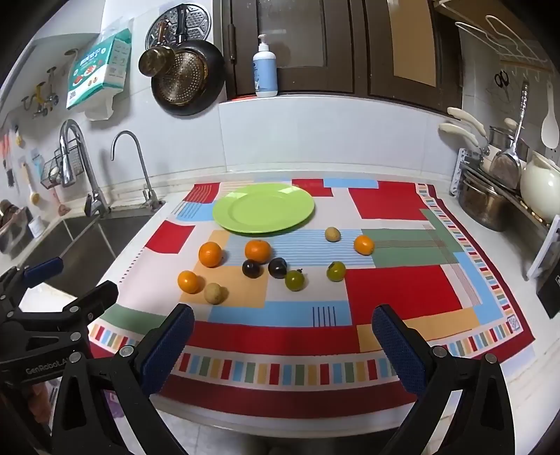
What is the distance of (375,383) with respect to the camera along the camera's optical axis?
0.177 m

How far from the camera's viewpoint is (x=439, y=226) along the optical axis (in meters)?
0.402

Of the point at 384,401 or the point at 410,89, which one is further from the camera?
the point at 410,89

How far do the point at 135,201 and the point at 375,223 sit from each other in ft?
2.402

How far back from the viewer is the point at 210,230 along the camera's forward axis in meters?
0.423

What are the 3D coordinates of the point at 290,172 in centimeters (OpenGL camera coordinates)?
(1.9, 18.5, -56.5)

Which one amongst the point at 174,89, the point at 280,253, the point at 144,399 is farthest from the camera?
the point at 174,89

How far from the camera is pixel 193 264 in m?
0.343

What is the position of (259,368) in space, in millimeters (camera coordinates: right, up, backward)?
(-26, -138, -205)

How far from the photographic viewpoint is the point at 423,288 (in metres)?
0.273

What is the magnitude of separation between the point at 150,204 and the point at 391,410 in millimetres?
683

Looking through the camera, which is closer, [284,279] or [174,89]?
[284,279]

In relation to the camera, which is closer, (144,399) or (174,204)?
(144,399)

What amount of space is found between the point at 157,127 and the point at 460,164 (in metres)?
0.920

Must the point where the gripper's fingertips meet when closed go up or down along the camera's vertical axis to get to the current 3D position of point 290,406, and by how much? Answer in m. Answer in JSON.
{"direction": "down", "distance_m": 0.127}

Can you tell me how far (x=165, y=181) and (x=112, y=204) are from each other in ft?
0.900

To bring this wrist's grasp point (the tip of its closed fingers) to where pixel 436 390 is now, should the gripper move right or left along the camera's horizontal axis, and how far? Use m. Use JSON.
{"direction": "right", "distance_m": 0.046}

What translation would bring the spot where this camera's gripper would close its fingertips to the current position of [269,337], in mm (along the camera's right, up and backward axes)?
(-17, -78, -106)

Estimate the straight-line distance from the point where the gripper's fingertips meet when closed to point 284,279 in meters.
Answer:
0.183

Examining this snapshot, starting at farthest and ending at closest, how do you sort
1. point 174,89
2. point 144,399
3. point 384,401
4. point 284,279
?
point 174,89 → point 284,279 → point 384,401 → point 144,399

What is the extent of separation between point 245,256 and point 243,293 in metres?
0.063

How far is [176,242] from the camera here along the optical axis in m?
0.395

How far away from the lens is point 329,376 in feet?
0.630

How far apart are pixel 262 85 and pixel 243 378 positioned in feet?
1.953

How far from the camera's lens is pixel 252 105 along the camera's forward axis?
0.471 m

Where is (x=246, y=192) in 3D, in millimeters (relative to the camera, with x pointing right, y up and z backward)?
(-93, 119, -521)

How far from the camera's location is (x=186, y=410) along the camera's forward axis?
6.17 inches
